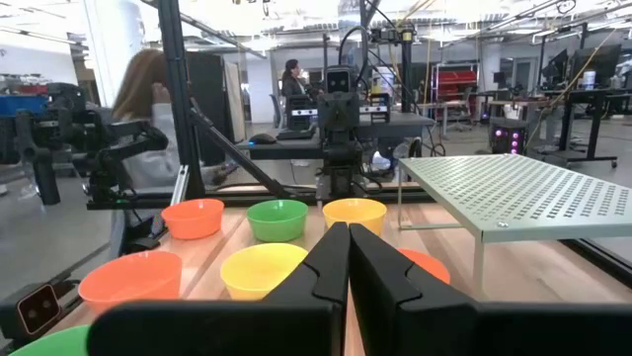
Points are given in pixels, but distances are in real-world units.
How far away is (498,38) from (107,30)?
4.64 meters

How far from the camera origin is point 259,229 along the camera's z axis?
0.58m

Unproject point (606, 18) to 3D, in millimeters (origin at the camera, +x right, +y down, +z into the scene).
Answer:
(3492, -1973, 3882)

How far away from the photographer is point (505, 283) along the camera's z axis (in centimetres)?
43.5

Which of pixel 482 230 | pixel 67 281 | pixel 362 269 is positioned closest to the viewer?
pixel 362 269

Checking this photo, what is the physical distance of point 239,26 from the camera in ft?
13.33

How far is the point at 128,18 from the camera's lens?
10.464 ft

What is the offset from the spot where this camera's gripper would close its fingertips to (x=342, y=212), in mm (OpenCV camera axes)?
(36, 43, 535)

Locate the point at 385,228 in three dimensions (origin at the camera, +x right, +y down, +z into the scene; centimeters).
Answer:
(12.9, 9.2, 62.3)

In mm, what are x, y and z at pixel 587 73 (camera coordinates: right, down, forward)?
(2943, -1178, 3499)

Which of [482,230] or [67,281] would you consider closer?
[482,230]

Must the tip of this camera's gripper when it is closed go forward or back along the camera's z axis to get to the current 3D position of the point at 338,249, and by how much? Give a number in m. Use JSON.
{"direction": "back", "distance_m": 0.026}

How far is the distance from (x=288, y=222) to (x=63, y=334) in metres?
0.33

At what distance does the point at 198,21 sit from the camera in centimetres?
399.2

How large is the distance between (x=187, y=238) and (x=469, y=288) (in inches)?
19.12

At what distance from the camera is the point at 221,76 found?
10.140 ft

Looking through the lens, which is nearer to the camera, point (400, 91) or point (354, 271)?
point (354, 271)

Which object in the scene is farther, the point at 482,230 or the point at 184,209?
the point at 184,209

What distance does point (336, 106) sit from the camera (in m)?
0.55

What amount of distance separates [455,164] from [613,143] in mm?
5032

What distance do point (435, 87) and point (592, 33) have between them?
5.940 feet

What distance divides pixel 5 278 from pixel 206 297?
2.45 meters

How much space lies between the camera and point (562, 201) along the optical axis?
34.2 centimetres

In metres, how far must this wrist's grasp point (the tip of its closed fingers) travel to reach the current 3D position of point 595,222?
0.30

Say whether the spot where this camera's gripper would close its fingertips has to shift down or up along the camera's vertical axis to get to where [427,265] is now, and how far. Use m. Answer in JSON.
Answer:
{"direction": "down", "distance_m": 0.090}

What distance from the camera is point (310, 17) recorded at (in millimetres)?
4057

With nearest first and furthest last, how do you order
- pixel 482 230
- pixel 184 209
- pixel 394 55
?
pixel 482 230 < pixel 184 209 < pixel 394 55
